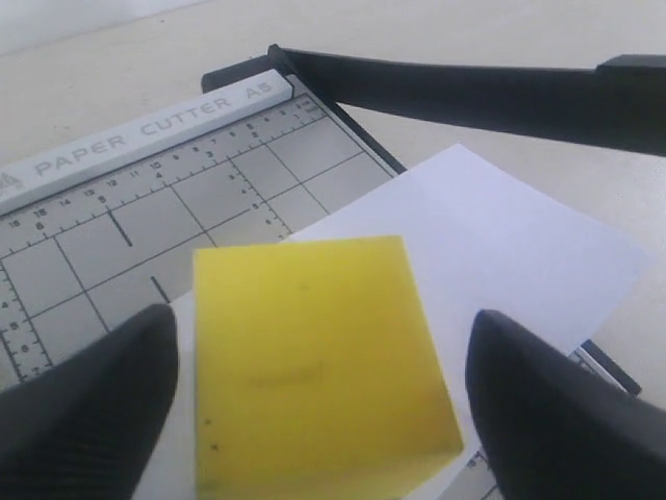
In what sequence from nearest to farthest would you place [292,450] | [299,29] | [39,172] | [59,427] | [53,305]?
1. [59,427]
2. [292,450]
3. [53,305]
4. [39,172]
5. [299,29]

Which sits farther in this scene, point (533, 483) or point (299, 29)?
point (299, 29)

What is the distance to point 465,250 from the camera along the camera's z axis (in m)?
0.22

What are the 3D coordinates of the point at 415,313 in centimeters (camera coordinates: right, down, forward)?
(2.4, 2.3, 13.5)

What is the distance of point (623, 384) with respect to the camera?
0.19m

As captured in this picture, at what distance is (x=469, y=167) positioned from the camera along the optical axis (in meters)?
0.26

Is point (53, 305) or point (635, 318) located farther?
point (635, 318)

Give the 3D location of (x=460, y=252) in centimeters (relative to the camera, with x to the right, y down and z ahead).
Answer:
(5.9, 1.1, 22.1)

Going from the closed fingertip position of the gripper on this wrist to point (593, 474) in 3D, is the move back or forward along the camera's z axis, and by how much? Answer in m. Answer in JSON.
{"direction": "back", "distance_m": 0.050}

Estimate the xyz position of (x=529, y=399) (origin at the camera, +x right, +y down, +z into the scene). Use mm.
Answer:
(37, 31, 92)

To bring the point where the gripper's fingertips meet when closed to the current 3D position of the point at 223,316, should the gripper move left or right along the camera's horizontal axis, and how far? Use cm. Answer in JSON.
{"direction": "left", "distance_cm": 2.6}

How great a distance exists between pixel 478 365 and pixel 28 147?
26.6 centimetres

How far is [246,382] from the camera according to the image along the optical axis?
0.12 metres

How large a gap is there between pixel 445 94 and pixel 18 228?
180mm

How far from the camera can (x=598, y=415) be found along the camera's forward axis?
0.241ft

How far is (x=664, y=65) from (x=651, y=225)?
0.617 feet

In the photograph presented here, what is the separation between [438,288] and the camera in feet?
0.68

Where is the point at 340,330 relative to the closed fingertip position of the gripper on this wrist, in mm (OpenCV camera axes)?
(4, -2, 8)

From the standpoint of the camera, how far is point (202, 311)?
12.8cm

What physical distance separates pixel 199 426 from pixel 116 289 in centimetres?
10.0

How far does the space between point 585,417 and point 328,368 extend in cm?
6.2

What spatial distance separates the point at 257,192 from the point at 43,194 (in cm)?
8.9

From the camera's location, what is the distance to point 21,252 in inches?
7.79

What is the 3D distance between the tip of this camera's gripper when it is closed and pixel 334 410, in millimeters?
15

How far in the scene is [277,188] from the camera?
0.23 m

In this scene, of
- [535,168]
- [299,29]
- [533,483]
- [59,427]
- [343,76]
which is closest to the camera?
[59,427]

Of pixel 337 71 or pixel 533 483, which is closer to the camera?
pixel 533 483
